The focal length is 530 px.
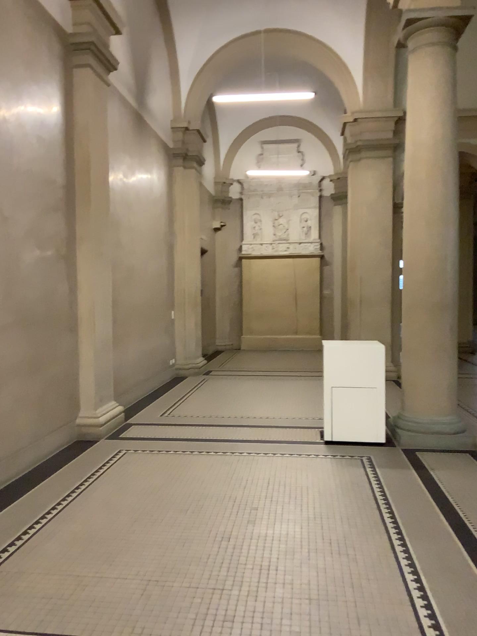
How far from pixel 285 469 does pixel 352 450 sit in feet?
2.78

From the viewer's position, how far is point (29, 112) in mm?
4586

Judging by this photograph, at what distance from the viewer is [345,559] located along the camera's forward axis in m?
2.97

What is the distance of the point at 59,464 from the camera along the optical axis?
4.64 m

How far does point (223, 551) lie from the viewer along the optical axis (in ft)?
10.1

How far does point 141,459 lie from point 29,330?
4.99ft

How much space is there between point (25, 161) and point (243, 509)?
3.39m

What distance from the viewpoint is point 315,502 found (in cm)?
378

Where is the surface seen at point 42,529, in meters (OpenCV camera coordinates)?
(-1.26, 1.37, 3.38)

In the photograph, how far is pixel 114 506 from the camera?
12.2 ft

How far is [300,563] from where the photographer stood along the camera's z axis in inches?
115

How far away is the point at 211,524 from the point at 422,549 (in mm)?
1302

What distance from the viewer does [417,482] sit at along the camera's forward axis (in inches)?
161

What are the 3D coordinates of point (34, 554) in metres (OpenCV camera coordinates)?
(-1.19, 1.38, 3.06)

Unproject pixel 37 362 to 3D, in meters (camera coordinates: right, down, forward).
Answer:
(-1.83, 0.42, 4.75)

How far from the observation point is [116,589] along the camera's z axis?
2.70 m
